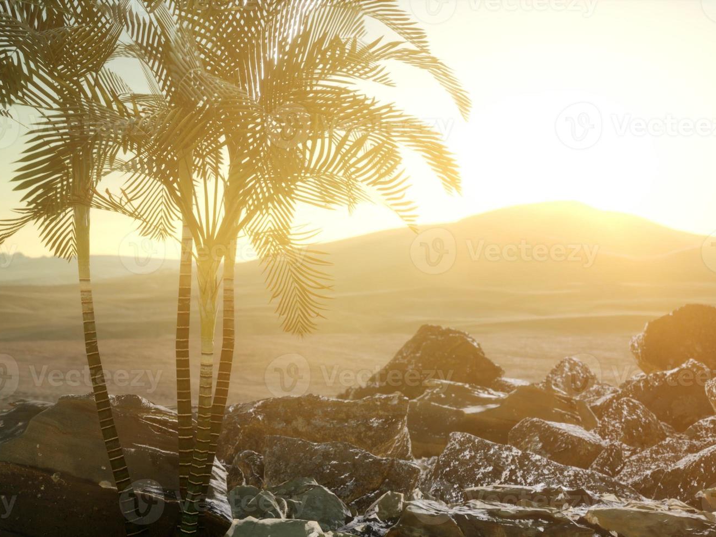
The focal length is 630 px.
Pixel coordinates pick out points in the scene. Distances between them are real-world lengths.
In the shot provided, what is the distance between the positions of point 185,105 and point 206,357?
1.70 metres

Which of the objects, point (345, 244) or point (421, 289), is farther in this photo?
point (345, 244)

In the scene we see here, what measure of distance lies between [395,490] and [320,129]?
400 centimetres

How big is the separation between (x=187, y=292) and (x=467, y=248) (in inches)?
2399

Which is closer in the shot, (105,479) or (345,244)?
(105,479)

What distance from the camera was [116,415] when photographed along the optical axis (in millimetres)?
5752

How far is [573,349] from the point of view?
97.5ft

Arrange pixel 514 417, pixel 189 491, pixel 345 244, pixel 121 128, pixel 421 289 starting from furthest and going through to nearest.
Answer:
pixel 345 244 → pixel 421 289 → pixel 514 417 → pixel 189 491 → pixel 121 128

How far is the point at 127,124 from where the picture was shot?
388cm

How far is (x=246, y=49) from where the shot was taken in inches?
176

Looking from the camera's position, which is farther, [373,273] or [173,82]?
[373,273]

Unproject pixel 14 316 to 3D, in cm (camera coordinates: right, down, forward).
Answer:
(-1867, 262, 3592)

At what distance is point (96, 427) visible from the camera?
5430mm

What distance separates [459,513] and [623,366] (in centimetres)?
2128

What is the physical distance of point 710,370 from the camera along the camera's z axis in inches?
421

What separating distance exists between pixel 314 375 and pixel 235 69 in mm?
16103

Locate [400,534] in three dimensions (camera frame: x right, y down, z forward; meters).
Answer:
(0.34, 2.11, 5.01)

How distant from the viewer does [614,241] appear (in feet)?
247

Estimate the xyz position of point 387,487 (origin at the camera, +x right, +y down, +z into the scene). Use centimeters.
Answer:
(30, 225, 650)

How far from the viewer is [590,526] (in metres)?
5.20

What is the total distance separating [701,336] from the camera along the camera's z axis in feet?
38.6

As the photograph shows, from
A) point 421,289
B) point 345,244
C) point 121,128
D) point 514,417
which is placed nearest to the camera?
point 121,128

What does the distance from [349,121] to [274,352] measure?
19579 mm
